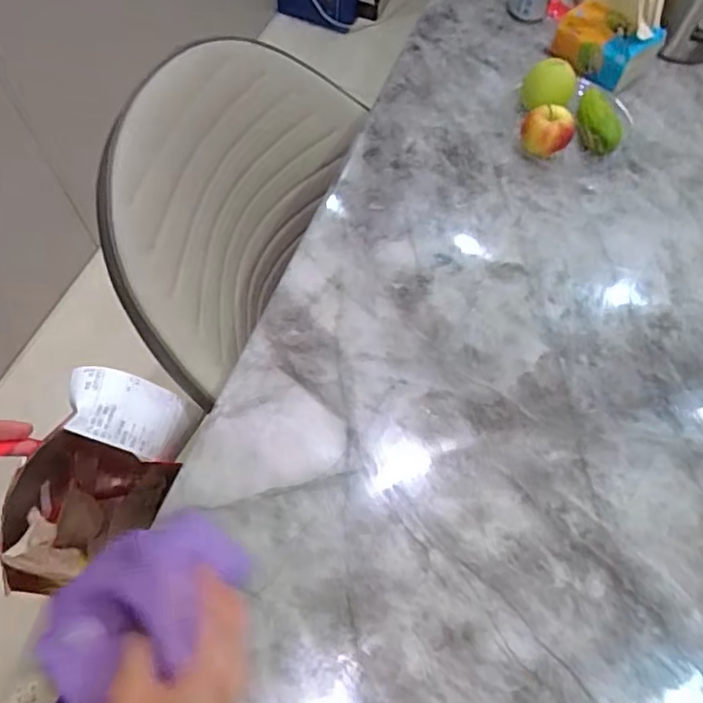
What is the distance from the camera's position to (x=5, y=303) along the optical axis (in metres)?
1.362

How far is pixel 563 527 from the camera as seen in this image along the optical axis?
551 mm

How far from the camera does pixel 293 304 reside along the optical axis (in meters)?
0.658

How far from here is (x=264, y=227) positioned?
818mm

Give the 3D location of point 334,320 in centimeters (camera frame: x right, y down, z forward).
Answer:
(-2.0, -3.7, 64.9)

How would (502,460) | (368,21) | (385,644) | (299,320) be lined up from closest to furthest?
(385,644), (502,460), (299,320), (368,21)

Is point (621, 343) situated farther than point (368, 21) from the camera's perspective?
No

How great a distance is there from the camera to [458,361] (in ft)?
2.077

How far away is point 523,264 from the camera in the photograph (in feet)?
2.291

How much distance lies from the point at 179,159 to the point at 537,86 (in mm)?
495

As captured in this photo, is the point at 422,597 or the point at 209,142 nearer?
the point at 422,597

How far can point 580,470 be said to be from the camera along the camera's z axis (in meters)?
0.579

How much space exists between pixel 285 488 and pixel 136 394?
19.9 centimetres

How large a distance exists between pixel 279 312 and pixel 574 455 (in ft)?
1.192

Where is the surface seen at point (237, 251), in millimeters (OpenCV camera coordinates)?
(-157, -137, 760)

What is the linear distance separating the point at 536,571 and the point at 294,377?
0.313 metres

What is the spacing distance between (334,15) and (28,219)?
1.367 meters

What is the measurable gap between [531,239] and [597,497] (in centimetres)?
33.2

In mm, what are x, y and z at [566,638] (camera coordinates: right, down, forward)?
(195, 261, 503)

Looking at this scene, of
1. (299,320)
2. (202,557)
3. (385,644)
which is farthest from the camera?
(299,320)

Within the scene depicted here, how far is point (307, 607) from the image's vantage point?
1.659ft

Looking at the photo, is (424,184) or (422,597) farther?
(424,184)

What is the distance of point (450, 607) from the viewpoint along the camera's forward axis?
514 mm
